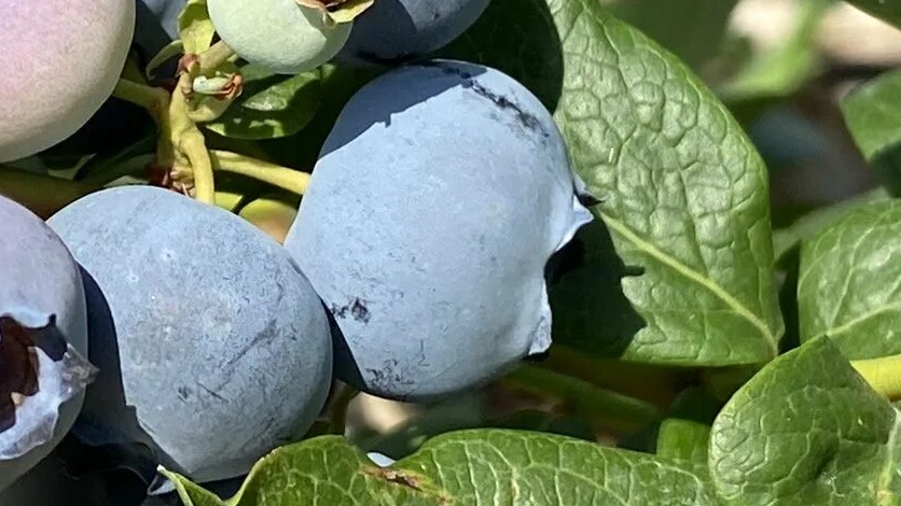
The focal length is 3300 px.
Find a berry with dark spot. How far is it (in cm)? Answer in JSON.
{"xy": [435, 225], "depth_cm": 15.7}
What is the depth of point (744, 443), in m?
0.160
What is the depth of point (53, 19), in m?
0.153
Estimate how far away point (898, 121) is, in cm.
20.1
